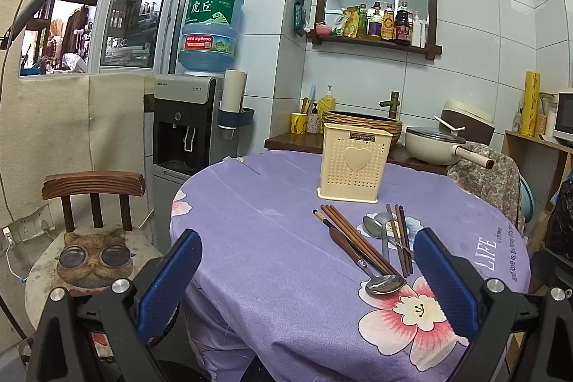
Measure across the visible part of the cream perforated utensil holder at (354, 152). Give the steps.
True span ≈ 13.3 cm
Edge pixels: (322, 160), (384, 168)
Span in the image = √((384 − 322)² + (168 − 160)²) = 63 px
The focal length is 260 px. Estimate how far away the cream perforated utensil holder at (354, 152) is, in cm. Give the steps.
Depth = focal length × true span / span in the image = 260 × 13.3 / 63 = 54.9 cm
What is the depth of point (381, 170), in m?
0.54
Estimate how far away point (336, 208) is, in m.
0.50
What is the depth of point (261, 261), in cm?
31.6
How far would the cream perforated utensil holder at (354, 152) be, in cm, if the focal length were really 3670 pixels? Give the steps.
Depth = focal length × true span / span in the image = 3670 × 13.3 / 63 = 774.8 cm
